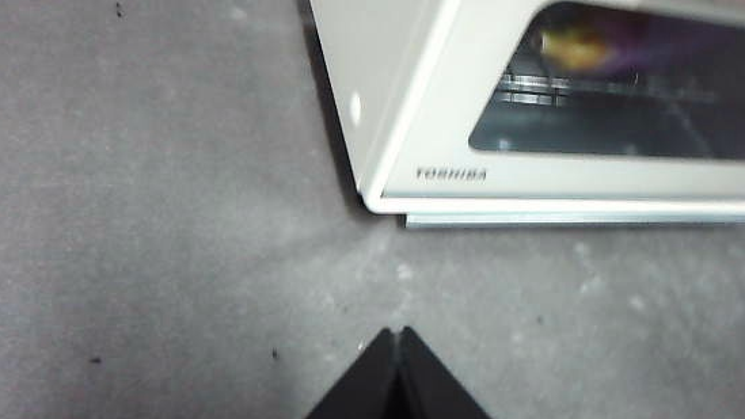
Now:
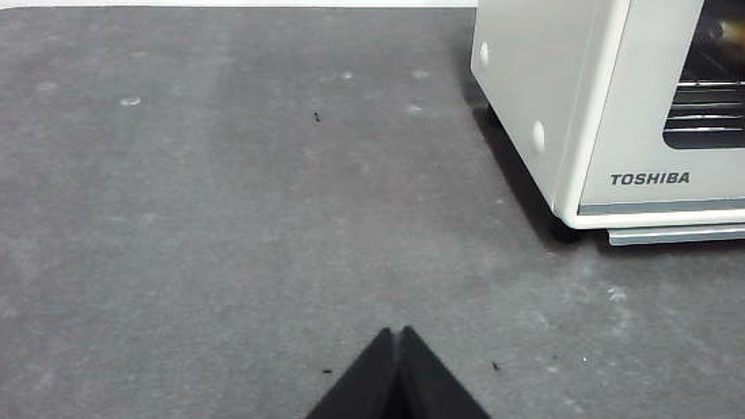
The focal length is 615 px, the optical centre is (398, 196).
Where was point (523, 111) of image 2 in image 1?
[346, 68]
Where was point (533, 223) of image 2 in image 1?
[342, 185]
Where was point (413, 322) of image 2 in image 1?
[198, 300]
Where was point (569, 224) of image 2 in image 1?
[370, 208]
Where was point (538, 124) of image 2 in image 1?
[356, 95]
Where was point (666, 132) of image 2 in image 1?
[473, 137]
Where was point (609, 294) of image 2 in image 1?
[397, 273]
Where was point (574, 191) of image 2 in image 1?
[378, 179]
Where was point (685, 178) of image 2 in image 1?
[483, 176]
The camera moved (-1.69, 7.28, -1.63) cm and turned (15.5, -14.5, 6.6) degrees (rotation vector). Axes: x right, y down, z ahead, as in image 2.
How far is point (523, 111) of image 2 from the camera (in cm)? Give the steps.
Match in image 1: (346, 68)
Lens distortion: small
With the camera's turn undone = (346, 68) rotated by (-15.5, 14.5, -6.6) degrees = (498, 234)
Shift in y = 234 − 111 = 123 px
Pixels from centre = 234 − 196 = 38 px
Depth = (focal length × move down − pixels from centre × move ahead) / shift = (615 × 7.28 − 38 × (-1.63)) / 123 = (4477.2 − (-61.94)) / 123 = 4539.14 / 123 = 36.9 cm
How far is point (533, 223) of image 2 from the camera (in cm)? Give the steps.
Match in image 1: (342, 185)
Lens distortion: small
With the camera's turn undone = (342, 185) rotated by (-15.5, 14.5, -6.6) degrees = (509, 354)
Shift in y = 354 − 223 = 131 px
Pixels from centre = 354 − 196 = 158 px
Depth = (focal length × move down − pixels from centre × move ahead) / shift = (615 × 7.28 − 158 × (-1.63)) / 131 = (4477.2 − (-257.54)) / 131 = 4734.74 / 131 = 36.1 cm
